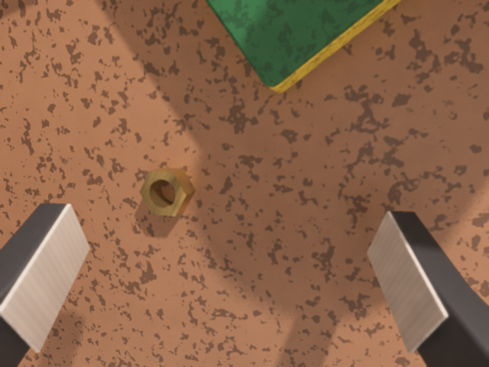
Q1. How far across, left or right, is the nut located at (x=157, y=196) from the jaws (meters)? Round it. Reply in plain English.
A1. Seen from the wrist camera, the nut located at (x=157, y=196) is offset from the fingertips by 0.03 meters to the left.

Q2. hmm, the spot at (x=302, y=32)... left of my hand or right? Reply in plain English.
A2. With the gripper as reference, the spot at (x=302, y=32) sits to the right.

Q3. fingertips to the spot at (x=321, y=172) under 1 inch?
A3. nope

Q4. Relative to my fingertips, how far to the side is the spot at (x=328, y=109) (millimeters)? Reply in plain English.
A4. The arm's lateral step to align the jaws with the spot at (x=328, y=109) is 37 millimeters to the right.

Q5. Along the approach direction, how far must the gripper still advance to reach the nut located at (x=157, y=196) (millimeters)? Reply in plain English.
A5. Moving straight along its axis, the tool tip reaches the level of the nut located at (x=157, y=196) after 35 millimeters.

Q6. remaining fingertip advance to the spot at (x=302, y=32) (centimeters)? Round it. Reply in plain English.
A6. Counting only the direction the gripper points, the spot at (x=302, y=32) is ahead of the jaw tips by 3 centimeters.

